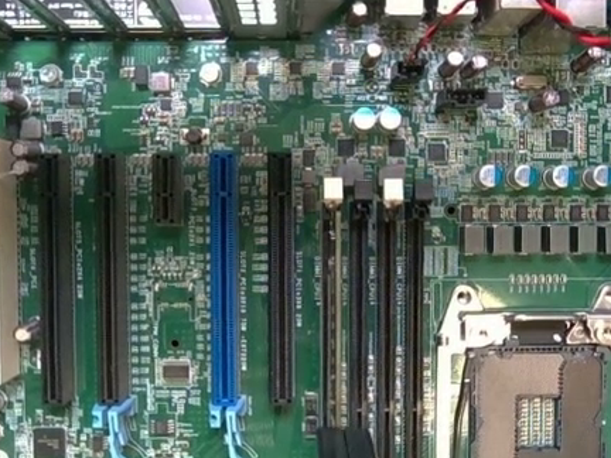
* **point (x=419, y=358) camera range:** 206 mm.
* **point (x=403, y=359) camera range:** 206 mm.
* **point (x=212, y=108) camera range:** 206 mm.
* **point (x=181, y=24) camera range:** 195 mm.
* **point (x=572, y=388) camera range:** 207 mm.
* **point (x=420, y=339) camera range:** 206 mm.
